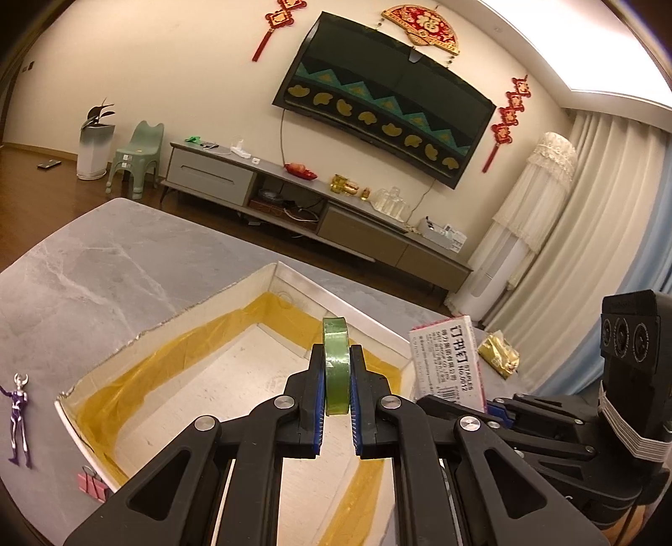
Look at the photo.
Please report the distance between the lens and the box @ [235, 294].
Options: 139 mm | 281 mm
281 mm
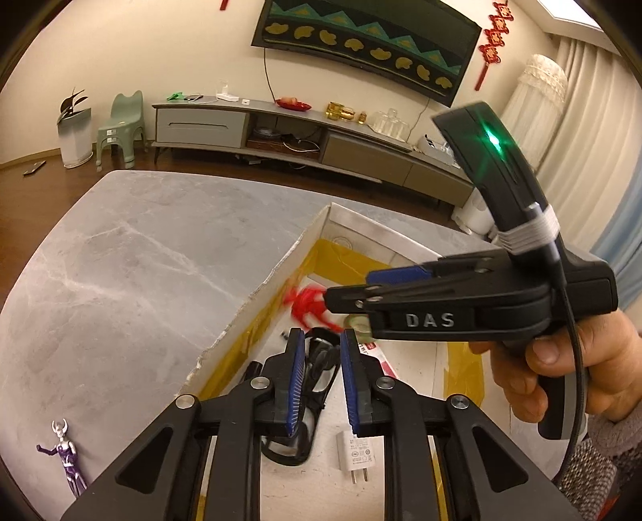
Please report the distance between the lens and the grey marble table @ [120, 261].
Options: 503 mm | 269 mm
269 mm
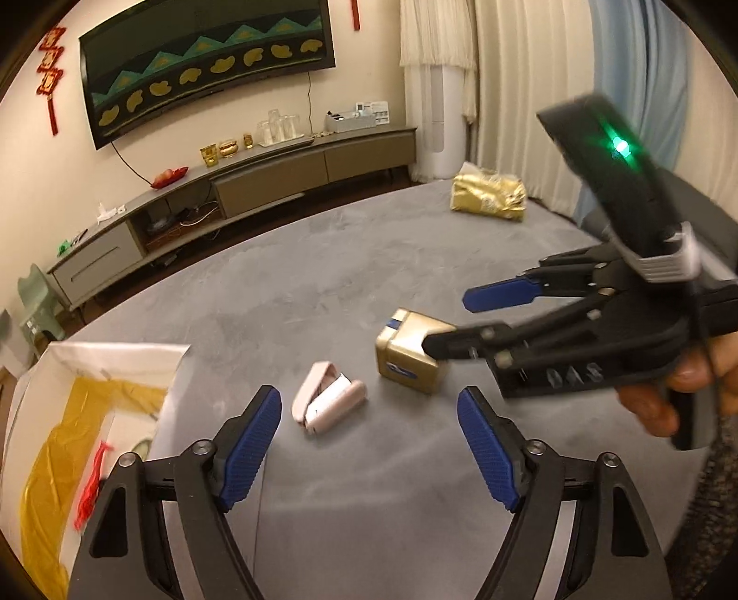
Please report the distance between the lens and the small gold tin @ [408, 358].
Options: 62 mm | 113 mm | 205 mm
205 mm
